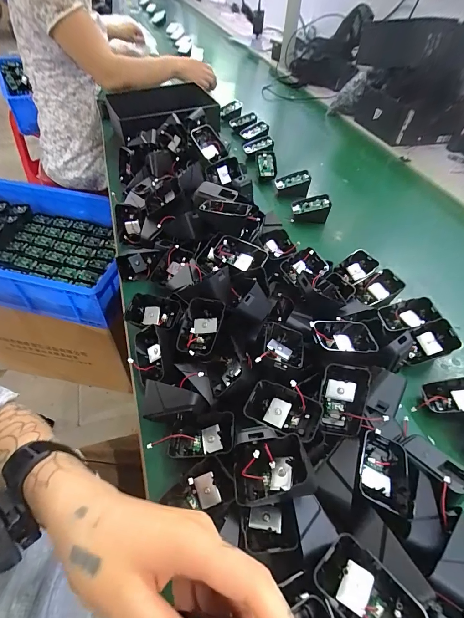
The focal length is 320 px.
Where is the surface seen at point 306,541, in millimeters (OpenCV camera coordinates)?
(58, 184, 241)

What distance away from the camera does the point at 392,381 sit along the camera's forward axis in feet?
1.04

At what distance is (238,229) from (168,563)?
420 mm

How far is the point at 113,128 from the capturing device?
33.69 inches

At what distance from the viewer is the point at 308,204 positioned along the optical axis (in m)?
0.61

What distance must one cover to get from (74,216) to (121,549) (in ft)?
3.52

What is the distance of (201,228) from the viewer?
1.664 feet

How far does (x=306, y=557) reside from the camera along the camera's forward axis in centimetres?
23.5

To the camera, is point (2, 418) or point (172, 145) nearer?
point (2, 418)

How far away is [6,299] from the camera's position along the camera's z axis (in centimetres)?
84.8

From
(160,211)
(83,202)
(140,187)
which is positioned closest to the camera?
(160,211)

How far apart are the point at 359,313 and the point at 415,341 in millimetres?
94

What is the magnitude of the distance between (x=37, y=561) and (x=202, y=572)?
8.91 inches

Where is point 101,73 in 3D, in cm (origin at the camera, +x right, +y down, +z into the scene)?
(-37.2, -66.5, 94.0)

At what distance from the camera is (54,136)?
1.06 meters

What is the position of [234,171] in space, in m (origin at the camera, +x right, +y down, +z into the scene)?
(0.004, -0.241, 0.581)

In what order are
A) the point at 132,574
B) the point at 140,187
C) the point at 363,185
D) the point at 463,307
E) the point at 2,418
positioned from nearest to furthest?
the point at 132,574, the point at 2,418, the point at 140,187, the point at 463,307, the point at 363,185

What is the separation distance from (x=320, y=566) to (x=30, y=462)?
23.3 cm

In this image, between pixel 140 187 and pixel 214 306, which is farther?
pixel 140 187

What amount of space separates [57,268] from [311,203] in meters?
0.71

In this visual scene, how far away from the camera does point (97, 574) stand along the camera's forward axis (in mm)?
156

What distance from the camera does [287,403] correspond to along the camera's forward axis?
0.32 metres

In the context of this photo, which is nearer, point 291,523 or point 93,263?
point 291,523
